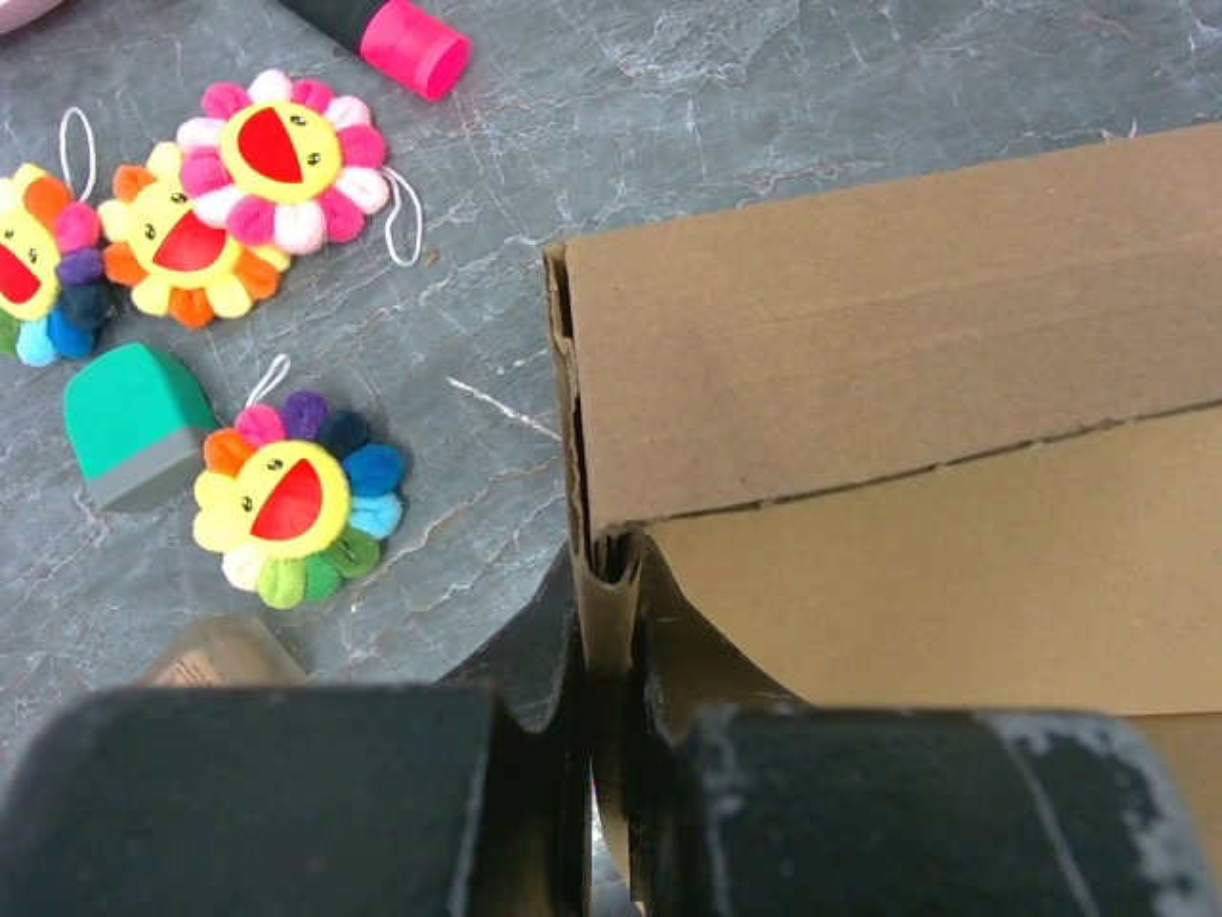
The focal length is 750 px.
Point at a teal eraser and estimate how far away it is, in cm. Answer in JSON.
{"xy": [138, 415], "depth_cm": 25.8}
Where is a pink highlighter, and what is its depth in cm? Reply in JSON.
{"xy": [396, 37], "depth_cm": 26.8}
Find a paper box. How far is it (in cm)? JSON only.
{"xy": [905, 419], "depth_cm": 8.2}
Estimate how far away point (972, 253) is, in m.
0.095
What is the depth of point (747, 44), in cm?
26.8
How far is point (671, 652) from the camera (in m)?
0.089
